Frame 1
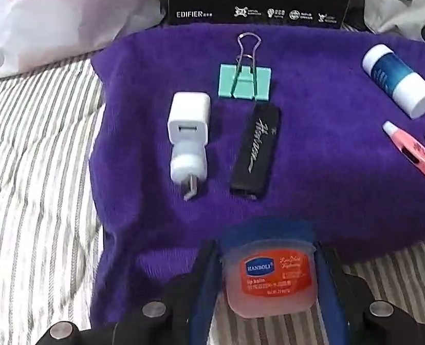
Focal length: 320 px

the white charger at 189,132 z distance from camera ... 21.6 cm
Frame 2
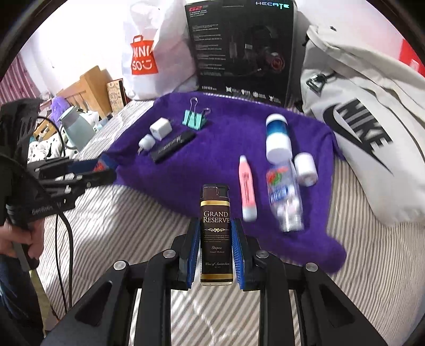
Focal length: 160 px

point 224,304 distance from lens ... 13.6 cm
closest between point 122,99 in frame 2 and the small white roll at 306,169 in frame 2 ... The small white roll at 306,169 in frame 2
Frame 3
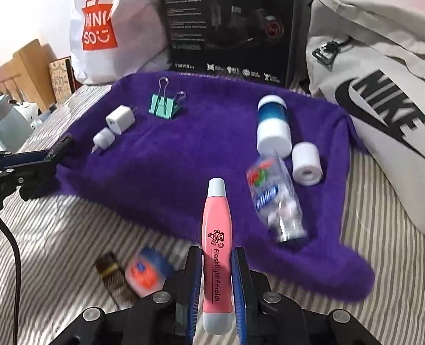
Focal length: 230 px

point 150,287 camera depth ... 15.3 cm
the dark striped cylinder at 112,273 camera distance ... 16.7 cm
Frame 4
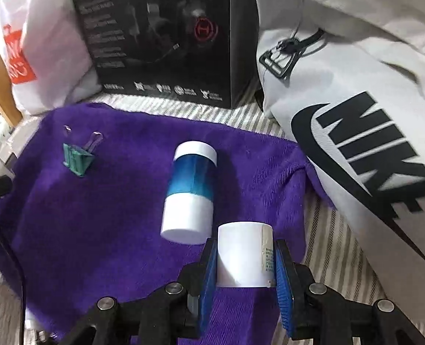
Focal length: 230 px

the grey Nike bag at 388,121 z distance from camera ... 9.4 cm
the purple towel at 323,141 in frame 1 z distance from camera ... 23.0 cm
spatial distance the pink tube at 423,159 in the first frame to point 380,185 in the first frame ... 4.6 cm
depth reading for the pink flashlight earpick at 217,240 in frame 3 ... 11.7 cm
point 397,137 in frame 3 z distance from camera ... 16.9 cm
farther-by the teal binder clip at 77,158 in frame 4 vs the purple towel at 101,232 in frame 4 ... 2.9 cm
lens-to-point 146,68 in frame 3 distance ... 38.0 cm
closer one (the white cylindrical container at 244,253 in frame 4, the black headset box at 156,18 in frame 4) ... The white cylindrical container
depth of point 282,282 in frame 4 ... 8.0 cm
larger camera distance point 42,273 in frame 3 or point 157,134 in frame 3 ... Point 157,134 in frame 3
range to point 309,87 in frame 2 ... 22.3 cm
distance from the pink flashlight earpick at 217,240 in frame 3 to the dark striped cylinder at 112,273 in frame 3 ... 11.4 cm
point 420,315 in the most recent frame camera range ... 8.5 cm
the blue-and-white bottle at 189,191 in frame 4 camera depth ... 15.7 cm
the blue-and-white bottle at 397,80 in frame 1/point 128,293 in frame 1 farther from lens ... The blue-and-white bottle at 397,80 in frame 1
